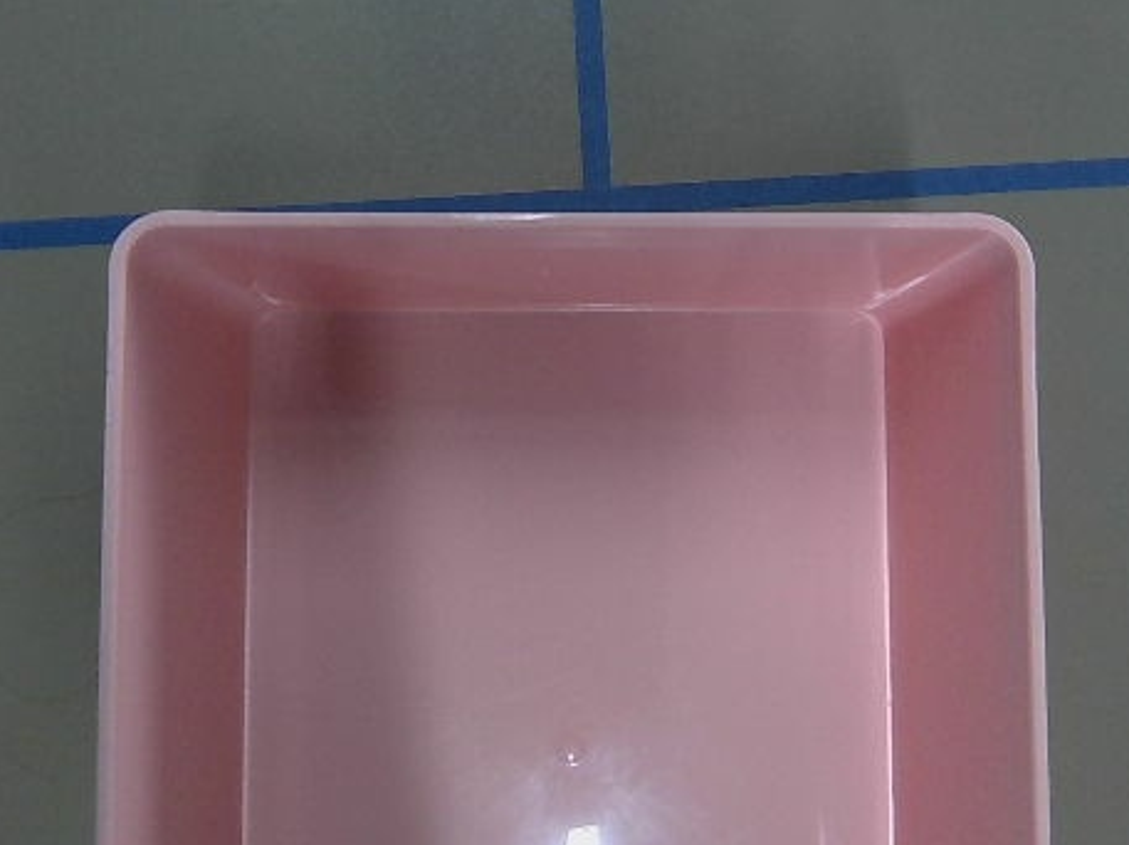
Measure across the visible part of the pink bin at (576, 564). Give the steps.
True span ≈ 24.4 cm
Opposite edges: (104, 607), (1038, 607)
Apparent span = 1038 − 104 = 934 px
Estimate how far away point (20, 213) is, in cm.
40.5
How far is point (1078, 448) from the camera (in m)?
0.408
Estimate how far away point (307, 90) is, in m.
0.410
